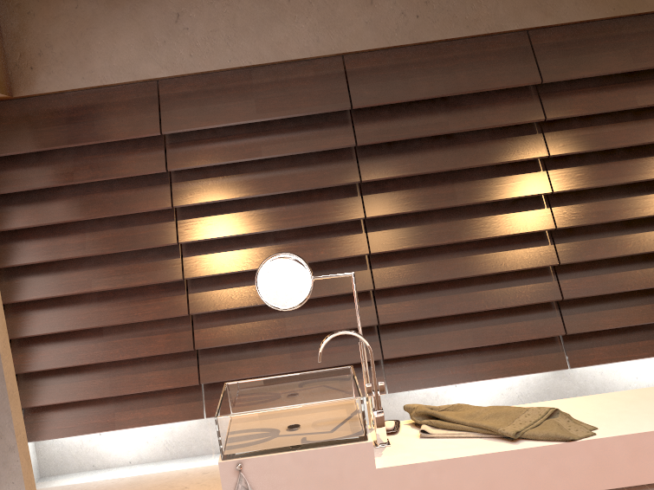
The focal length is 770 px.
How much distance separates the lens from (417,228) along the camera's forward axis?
407 cm

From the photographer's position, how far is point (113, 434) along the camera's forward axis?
13.9 feet

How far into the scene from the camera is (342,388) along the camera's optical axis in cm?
242

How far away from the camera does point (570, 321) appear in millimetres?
4141

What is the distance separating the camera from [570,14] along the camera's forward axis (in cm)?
402

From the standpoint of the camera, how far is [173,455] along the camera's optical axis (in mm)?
4257

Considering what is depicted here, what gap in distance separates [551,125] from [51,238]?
2.69 meters

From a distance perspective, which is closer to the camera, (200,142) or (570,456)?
(570,456)

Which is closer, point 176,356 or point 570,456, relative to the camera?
point 570,456

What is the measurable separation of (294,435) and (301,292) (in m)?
0.48

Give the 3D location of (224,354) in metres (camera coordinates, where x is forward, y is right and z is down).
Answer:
(4.10, -0.55, 0.59)

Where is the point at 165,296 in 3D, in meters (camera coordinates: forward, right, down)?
(4.04, -0.85, 0.27)

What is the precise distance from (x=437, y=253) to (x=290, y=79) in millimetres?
1198

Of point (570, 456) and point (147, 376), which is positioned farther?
point (147, 376)

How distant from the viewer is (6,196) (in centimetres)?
398

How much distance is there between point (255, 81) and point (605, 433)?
2.58m

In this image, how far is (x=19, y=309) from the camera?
4027 millimetres

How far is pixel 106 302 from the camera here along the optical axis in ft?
13.2

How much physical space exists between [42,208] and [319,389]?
87.0 inches

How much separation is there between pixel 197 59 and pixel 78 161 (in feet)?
2.67

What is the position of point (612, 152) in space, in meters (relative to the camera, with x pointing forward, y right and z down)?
(4.12, 1.51, -0.49)
